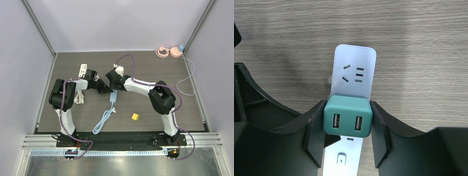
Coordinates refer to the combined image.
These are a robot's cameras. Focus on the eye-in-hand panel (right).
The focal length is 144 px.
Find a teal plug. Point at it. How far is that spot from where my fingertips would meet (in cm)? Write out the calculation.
Where the fingertips would meet: pixel (348, 105), depth ≈ 14.9 cm
Teal plug: pixel (347, 116), depth ≈ 11.5 cm
Forward = object depth - fingertip depth = 11.5 - 14.9 = -3.4 cm
Right of the fingertips ≈ 0.0 cm
Down from the fingertips ≈ 0.4 cm
Total distance = √(forward² + right² + down²) = √((-3.4)² + 0.0² + 0.4²) = 3.4 cm
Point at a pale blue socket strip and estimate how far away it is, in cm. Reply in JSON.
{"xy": [355, 64], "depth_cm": 15.2}
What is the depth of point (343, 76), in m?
0.15
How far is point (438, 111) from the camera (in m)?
0.17
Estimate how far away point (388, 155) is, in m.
0.08
